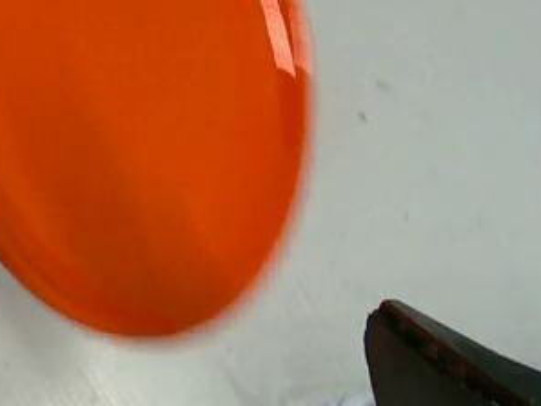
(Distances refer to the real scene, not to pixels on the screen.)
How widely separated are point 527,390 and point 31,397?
0.319 m

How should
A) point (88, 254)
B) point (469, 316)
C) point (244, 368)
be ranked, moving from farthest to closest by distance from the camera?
point (469, 316) → point (244, 368) → point (88, 254)

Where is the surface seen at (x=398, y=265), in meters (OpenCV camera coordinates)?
(0.079, 0.040, 0.469)

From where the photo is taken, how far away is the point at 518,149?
0.521 metres

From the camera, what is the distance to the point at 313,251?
446mm

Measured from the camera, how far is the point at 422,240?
0.479 meters

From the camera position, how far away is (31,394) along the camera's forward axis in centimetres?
36.5

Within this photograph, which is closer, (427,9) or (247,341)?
(247,341)

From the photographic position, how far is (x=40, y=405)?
14.41 inches

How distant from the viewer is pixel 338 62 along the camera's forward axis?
1.550 feet

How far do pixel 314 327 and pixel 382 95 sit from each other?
6.23 inches

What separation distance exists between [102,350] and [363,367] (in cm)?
16.2

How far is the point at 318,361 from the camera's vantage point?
0.437 meters

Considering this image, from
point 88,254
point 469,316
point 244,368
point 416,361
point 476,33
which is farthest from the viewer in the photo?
point 476,33

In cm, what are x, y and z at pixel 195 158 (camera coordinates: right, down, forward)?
(-2.7, -1.6, 25.1)

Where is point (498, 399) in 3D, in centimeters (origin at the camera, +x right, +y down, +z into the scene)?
(2.9, 2.6, 9.8)

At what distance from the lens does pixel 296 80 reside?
285mm

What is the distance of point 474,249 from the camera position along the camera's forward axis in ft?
1.622

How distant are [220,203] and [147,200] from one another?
0.101ft

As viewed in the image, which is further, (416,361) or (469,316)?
(469,316)

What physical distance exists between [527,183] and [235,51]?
0.322 metres

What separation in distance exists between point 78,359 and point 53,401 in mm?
26

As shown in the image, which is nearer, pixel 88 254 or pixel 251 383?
pixel 88 254
